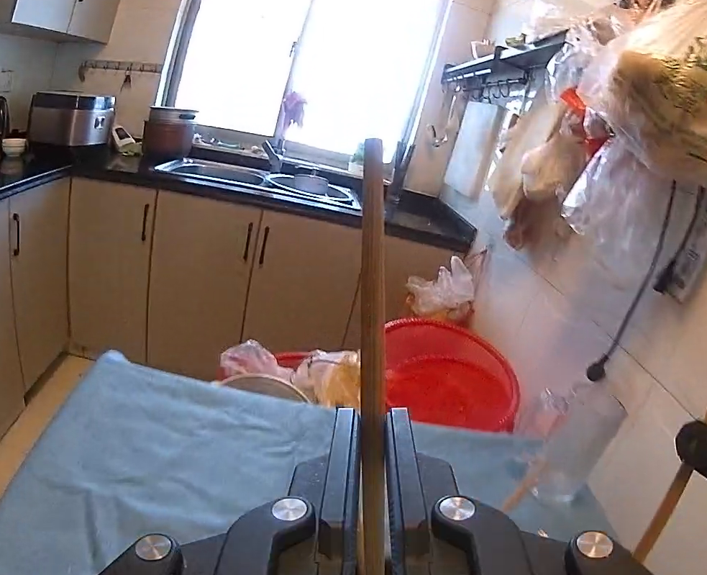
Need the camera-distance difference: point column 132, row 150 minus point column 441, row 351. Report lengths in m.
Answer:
0.60
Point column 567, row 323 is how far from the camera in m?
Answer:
0.85
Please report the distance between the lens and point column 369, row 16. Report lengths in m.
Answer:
1.70
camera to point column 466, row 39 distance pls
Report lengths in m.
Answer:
1.69
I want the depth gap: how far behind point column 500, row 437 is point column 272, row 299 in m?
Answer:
0.89
